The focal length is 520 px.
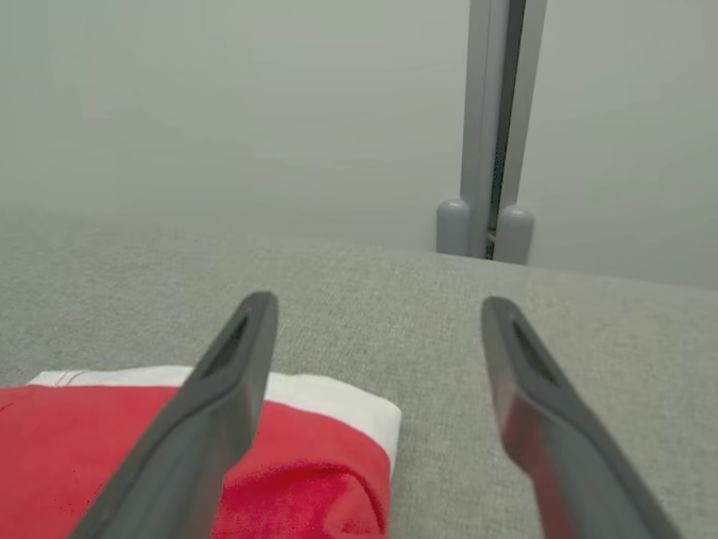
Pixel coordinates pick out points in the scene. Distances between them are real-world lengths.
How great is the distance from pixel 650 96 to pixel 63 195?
80.9cm

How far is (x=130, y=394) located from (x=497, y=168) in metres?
0.49

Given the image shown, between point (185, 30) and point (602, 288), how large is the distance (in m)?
0.52

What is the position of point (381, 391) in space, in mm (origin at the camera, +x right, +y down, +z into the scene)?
(10, 54, 230)

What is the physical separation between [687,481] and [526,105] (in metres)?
0.41

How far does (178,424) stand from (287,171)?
23.65 inches

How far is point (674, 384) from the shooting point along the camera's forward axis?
225 mm

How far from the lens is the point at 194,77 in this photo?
61.7 centimetres

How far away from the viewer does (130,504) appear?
63mm

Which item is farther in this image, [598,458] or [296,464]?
[296,464]

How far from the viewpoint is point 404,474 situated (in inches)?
7.71

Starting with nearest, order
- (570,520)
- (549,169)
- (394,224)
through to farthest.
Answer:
1. (570,520)
2. (549,169)
3. (394,224)

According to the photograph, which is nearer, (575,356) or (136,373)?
(136,373)

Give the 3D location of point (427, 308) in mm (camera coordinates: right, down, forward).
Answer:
(37, 21, 282)

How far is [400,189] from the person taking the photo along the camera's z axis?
61.7 centimetres

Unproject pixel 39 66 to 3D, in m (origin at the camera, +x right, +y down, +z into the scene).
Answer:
(-0.409, -0.261, 0.685)

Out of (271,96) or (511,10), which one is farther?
(271,96)

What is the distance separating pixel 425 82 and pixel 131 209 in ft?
1.62

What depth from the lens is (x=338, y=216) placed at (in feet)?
2.21

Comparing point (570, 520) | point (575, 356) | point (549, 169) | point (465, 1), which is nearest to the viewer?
point (570, 520)

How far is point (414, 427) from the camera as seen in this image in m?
0.21

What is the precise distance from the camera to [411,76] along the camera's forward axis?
0.53m

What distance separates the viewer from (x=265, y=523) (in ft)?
0.46
